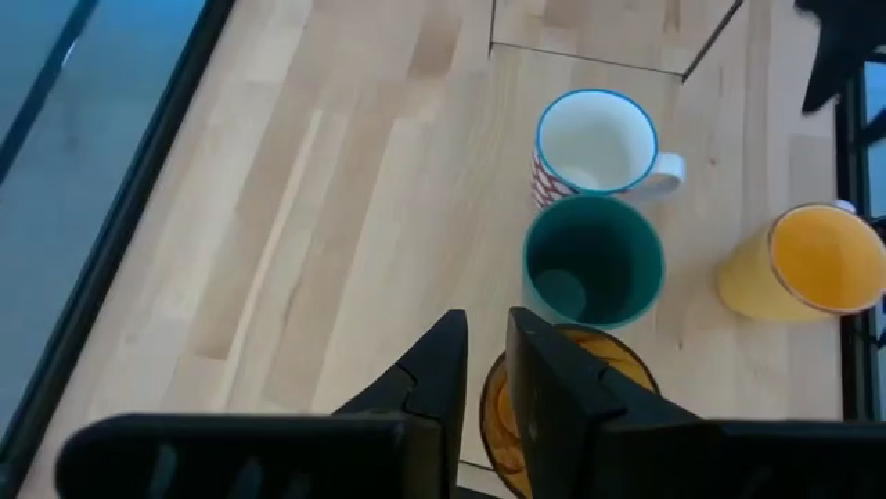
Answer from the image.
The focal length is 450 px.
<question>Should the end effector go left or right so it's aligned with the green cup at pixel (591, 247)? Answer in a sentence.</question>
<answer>Compared with the jaws, the green cup at pixel (591, 247) is off to the right.</answer>
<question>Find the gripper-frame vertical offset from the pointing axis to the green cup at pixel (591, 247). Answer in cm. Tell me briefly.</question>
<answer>It's 5.9 centimetres down in the gripper's frame.</answer>
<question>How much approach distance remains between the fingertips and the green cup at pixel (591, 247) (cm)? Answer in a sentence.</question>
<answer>The gripper's remaining advance to be level with the green cup at pixel (591, 247) is 23.3 centimetres.</answer>
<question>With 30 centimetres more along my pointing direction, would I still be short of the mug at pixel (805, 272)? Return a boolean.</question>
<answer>false</answer>
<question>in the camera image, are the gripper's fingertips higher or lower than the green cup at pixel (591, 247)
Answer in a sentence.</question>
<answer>The gripper's fingertips are lower in the camera image.</answer>
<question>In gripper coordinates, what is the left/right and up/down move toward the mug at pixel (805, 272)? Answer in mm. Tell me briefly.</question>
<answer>Move the gripper 293 millimetres right and 88 millimetres down.</answer>
